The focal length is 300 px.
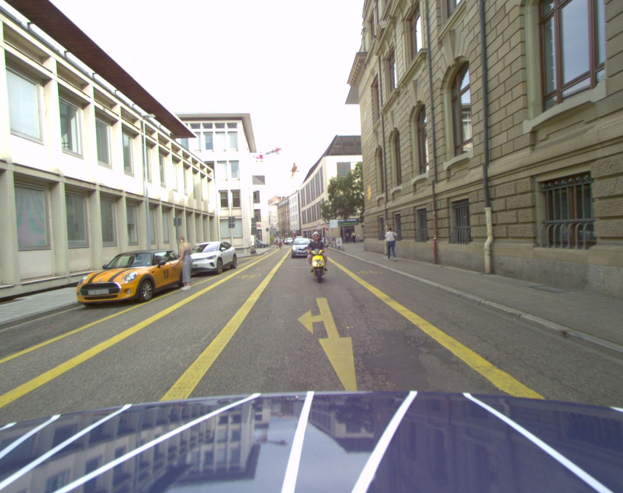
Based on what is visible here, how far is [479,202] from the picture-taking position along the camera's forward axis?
32.3 ft

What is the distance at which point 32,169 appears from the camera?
10.3m

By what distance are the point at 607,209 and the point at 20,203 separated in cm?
1657

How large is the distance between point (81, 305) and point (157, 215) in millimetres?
12056

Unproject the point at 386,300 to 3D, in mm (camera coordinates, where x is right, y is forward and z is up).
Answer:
(1929, 7857, -1372)

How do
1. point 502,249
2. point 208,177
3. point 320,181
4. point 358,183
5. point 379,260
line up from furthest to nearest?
point 320,181 > point 358,183 > point 208,177 > point 379,260 > point 502,249

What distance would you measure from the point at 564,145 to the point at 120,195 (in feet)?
55.5

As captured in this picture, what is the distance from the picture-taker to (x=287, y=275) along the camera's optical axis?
43.6ft

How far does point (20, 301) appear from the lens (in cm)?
949

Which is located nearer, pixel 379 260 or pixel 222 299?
pixel 222 299

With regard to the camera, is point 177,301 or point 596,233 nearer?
point 596,233

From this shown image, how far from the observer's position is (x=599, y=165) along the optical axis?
229 inches

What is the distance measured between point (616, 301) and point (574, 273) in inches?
36.7

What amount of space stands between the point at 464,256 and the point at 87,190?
1492cm

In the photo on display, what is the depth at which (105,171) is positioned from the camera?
14.2 meters

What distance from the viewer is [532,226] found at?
7598mm

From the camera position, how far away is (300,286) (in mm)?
10199

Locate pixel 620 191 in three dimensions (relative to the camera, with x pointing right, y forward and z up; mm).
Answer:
(5566, 5468, 998)

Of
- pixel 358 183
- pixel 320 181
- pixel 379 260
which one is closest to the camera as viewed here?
pixel 379 260

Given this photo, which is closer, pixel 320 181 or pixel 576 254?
pixel 576 254

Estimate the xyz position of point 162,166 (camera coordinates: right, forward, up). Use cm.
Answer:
(-1002, 2030, 536)

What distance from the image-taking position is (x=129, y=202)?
52.6 ft

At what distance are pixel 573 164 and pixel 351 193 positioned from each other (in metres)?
42.9
